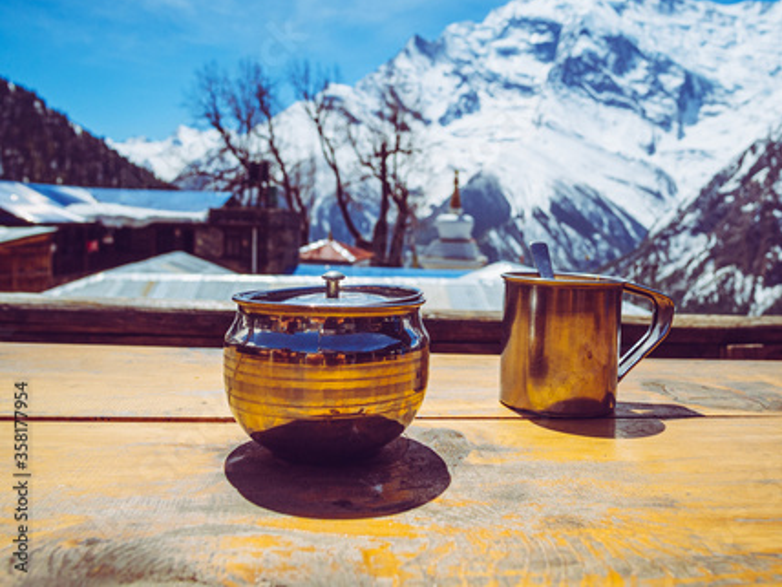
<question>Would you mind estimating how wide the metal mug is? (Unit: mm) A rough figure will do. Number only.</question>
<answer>119</answer>
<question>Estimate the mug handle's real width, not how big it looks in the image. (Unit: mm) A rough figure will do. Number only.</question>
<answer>41</answer>
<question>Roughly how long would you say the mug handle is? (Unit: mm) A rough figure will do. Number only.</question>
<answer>65</answer>
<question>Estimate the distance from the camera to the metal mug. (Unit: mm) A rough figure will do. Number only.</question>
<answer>428</answer>
